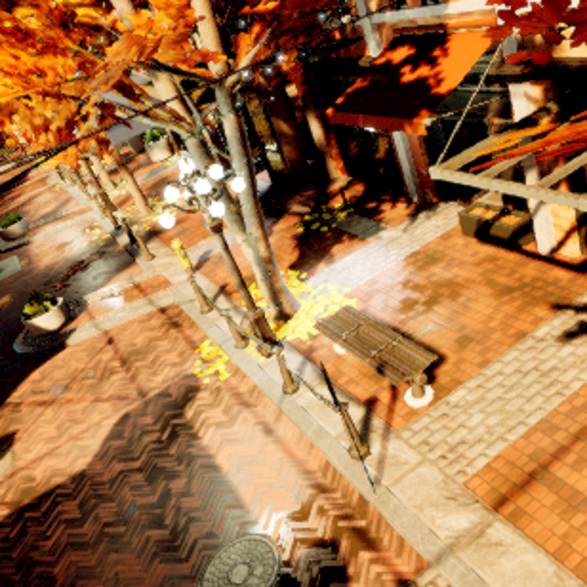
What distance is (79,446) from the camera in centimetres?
1085

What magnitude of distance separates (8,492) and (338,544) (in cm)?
610

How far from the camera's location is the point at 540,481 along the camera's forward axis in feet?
22.1

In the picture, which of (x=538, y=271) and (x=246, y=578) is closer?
(x=246, y=578)

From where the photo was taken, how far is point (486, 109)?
11.0 meters

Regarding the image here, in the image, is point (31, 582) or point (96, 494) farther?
point (96, 494)

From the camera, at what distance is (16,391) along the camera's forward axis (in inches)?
529

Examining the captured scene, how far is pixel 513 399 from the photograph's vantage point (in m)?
7.88

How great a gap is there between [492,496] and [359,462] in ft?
5.92

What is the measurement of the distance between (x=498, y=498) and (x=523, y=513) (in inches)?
13.2

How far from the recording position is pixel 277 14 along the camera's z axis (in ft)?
22.4

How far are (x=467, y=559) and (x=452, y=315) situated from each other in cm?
447

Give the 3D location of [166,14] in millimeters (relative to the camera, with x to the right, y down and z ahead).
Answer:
(-1500, -3385, 7452)

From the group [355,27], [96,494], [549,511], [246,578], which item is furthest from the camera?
[355,27]

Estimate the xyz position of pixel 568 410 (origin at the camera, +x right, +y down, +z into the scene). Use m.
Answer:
(3.47, 1.47, 7.42)

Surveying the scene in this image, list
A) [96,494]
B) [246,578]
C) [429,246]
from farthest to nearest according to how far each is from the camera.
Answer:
[429,246] > [96,494] > [246,578]

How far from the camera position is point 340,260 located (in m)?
13.0

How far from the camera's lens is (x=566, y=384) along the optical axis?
25.5 ft

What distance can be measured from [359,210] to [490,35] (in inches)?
523

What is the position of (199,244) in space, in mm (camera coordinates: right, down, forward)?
(-2457, -1321, 16607)

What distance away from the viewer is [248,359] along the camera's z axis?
11.0 metres

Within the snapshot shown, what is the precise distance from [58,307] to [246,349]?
5.91 meters

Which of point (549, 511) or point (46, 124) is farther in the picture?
point (46, 124)
